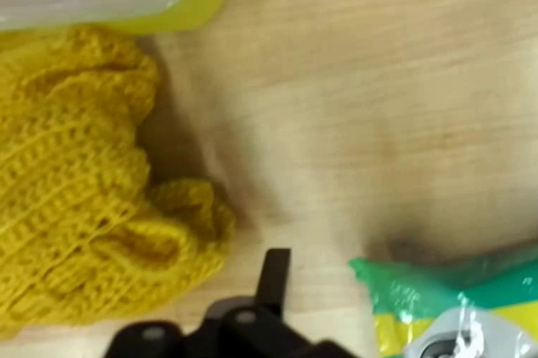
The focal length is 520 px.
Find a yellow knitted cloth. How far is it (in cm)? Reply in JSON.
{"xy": [56, 201], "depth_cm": 24.1}
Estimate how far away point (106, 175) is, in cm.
24.2
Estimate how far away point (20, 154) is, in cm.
24.5
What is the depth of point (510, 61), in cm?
27.4
